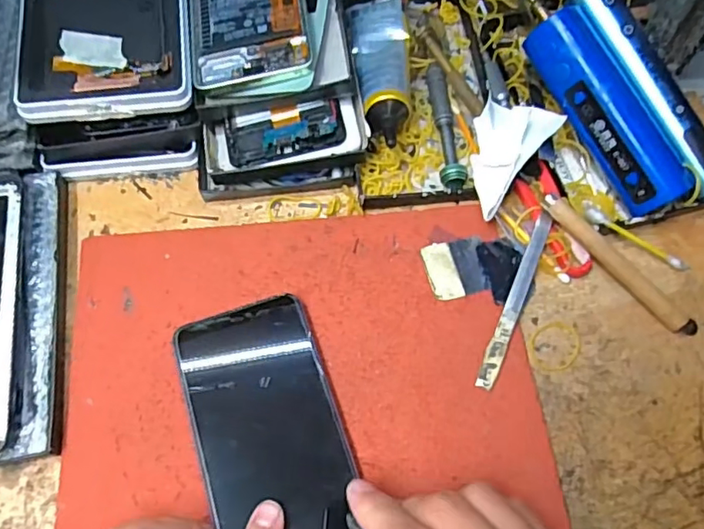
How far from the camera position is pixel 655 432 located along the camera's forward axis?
1.003 feet

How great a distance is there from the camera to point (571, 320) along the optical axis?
0.33 m

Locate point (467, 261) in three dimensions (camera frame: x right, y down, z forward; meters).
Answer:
(0.068, -0.002, 0.340)

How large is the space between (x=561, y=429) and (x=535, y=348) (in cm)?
4.4

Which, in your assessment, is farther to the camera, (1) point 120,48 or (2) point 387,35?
(2) point 387,35

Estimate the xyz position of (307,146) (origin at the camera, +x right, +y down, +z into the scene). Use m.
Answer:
(-0.027, -0.070, 0.342)

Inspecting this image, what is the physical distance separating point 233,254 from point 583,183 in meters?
0.22

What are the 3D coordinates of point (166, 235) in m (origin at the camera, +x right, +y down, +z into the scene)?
(-0.112, -0.017, 0.344)

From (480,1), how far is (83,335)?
1.142 feet

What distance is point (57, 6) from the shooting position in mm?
349

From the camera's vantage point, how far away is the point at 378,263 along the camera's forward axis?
341 millimetres

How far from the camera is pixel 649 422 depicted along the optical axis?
1.009 feet

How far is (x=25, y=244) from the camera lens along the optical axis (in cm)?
32.9

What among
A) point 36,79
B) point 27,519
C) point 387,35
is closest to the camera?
point 27,519

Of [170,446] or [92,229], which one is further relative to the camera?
[92,229]

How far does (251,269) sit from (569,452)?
0.20 metres

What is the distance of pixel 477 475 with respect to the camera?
292mm

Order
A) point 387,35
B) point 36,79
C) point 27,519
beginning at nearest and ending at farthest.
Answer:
point 27,519, point 36,79, point 387,35

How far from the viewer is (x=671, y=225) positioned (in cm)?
35.8

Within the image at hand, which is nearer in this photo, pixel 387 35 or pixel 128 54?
pixel 128 54

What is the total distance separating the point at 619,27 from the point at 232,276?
0.893 feet

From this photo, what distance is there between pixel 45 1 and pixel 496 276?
0.32 meters

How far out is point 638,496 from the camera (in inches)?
11.54
